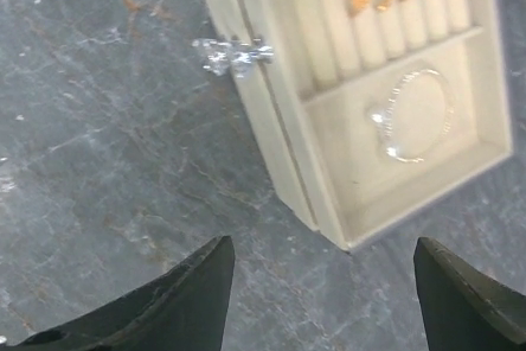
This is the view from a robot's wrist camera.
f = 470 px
Q: Before grasping the cream padded roll tray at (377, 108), should you move the gripper right? Answer yes or no.
A: Yes.
Q: Tell me the distance from the viewpoint to the cream padded roll tray. (Unit: cm) Tell me briefly.
A: About 26.5 cm from the camera.
